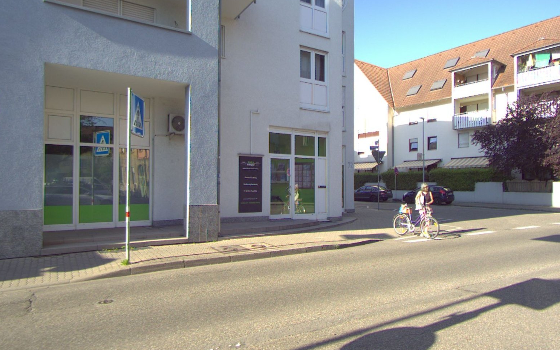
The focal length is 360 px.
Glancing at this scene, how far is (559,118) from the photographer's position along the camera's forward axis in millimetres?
26231

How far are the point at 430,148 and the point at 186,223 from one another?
32693 millimetres

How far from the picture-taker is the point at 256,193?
1196cm

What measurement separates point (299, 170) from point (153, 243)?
6678 mm

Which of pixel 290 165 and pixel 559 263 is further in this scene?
pixel 290 165

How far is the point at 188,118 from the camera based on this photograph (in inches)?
352

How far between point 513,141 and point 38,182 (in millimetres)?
28979

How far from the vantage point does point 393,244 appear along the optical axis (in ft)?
37.1

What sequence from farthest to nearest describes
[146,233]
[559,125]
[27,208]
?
[559,125], [146,233], [27,208]

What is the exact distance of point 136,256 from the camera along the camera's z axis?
835 cm

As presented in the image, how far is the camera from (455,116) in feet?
110

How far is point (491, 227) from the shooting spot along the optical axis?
564 inches

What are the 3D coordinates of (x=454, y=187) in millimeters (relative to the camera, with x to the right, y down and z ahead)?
(14633, 1036, 30888)

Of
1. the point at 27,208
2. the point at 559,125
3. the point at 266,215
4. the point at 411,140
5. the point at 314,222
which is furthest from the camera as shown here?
the point at 411,140

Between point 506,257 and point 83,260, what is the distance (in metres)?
9.84

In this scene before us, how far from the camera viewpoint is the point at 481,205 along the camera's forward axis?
26.0 meters

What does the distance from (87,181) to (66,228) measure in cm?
128

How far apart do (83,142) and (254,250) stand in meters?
6.95

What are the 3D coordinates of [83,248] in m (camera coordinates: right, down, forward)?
(-5.14, 1.83, 8.96)

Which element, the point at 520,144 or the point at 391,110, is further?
the point at 391,110

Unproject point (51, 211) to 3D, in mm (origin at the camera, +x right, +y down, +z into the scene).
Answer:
(-5898, 916, 8830)

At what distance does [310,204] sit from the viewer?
46.8ft

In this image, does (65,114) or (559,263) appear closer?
(559,263)
